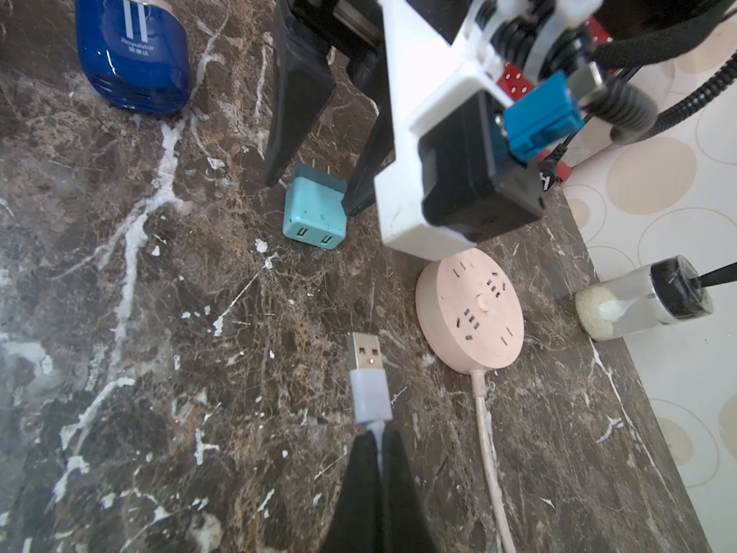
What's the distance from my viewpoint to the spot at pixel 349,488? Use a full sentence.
Seen from the camera, the spot at pixel 349,488 lies at a depth of 71mm.
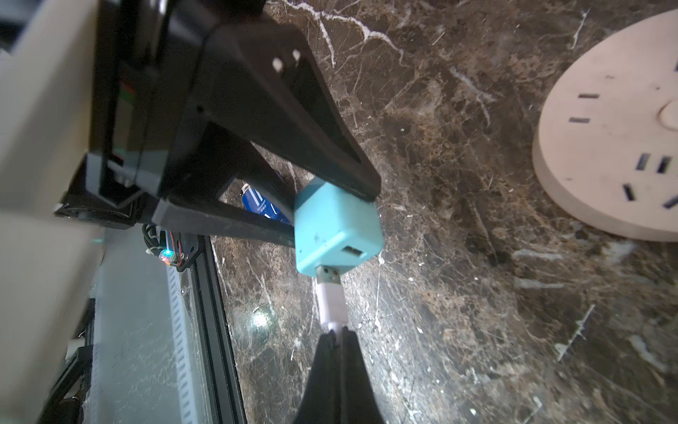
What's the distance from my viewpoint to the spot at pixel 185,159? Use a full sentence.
Seen from the camera, the spot at pixel 185,159 lies at a depth of 96mm.
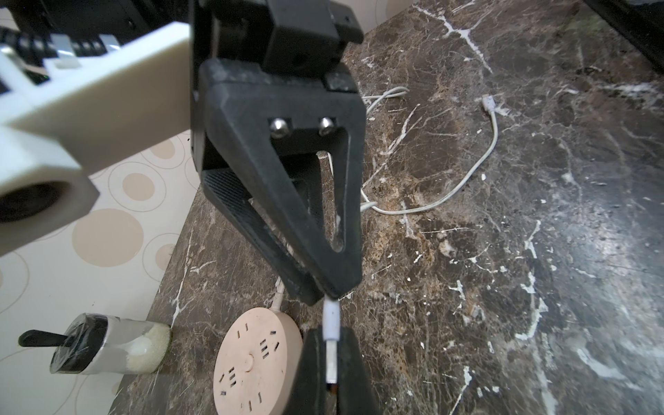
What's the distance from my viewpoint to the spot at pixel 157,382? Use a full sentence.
Seen from the camera, the spot at pixel 157,382 lies at a depth of 334mm.
